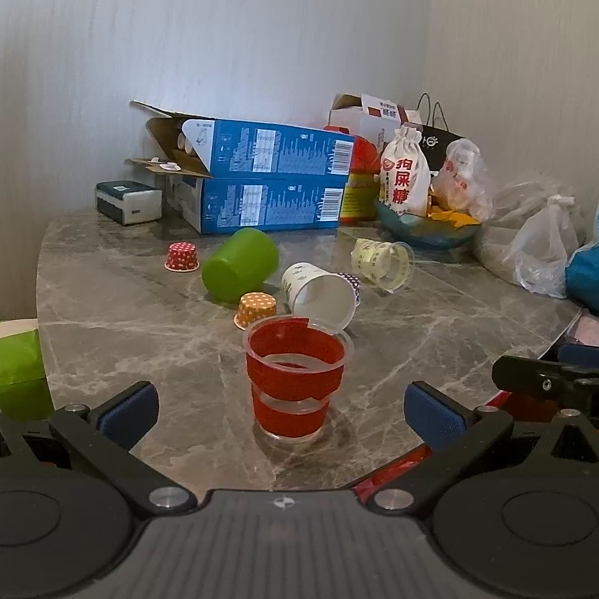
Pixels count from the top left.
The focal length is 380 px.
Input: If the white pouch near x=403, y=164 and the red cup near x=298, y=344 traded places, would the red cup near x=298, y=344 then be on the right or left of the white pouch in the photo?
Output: Right.
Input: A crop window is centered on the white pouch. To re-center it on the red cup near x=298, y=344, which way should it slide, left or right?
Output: Left.
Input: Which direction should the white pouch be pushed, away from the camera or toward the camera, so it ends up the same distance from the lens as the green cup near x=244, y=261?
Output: Toward the camera.
